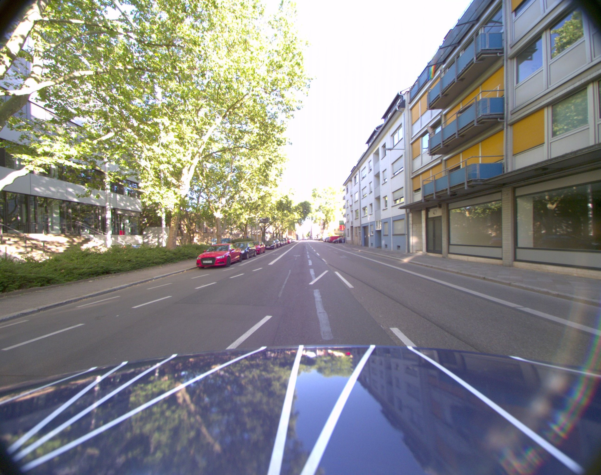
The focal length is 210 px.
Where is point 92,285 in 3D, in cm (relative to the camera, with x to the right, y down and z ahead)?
(-819, 180, 826)

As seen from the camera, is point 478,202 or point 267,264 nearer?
point 478,202

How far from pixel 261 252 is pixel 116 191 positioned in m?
18.5

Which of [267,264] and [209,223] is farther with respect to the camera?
[209,223]

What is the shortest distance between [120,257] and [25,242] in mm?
5221

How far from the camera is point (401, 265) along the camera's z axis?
12.2 metres

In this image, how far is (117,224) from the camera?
24720 millimetres

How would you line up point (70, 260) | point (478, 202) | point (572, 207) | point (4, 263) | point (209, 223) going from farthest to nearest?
point (209, 223)
point (572, 207)
point (478, 202)
point (70, 260)
point (4, 263)

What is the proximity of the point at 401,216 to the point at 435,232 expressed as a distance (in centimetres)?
505

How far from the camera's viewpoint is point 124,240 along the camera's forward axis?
2519 cm

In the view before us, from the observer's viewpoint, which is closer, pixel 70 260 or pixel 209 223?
pixel 70 260

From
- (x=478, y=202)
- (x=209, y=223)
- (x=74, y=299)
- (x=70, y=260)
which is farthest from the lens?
(x=209, y=223)

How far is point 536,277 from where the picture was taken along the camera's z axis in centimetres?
755

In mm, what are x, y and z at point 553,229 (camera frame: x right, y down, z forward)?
(15119, -610, 12686)

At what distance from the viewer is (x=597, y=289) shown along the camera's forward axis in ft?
18.9

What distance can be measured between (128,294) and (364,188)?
29574 mm

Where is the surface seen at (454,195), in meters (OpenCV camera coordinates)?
(7.62, -2.22, 10.51)

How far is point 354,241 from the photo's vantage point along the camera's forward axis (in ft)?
123

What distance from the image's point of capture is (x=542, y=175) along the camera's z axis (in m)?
7.31

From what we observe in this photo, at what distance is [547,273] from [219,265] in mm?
14180

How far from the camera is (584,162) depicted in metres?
6.03

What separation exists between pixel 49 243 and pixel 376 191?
28.6 m

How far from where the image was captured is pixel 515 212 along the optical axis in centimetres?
876
